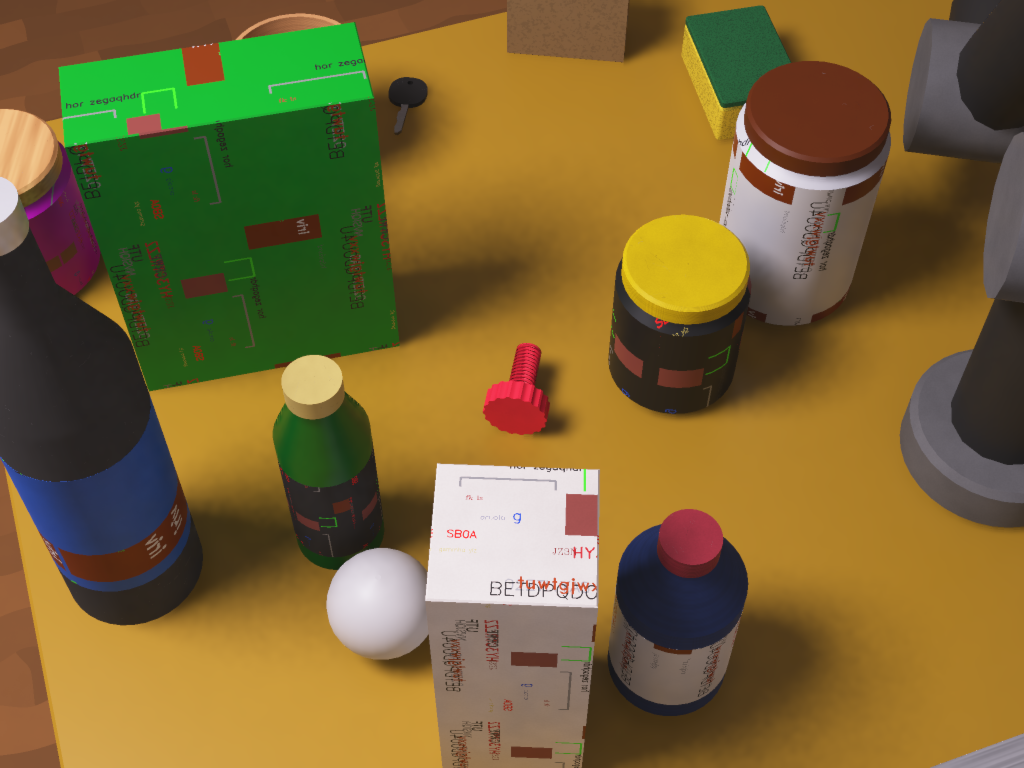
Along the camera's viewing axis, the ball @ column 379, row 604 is 76.2 centimeters out.
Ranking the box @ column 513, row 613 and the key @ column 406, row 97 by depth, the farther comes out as the key.
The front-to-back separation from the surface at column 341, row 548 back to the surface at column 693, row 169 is 19.9 centimeters.
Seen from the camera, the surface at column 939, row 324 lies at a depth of 93.8 centimeters.
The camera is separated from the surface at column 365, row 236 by 83.9 centimeters.
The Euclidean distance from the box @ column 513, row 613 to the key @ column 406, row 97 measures 53.0 centimeters.
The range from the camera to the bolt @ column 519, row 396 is 85.9 centimeters.
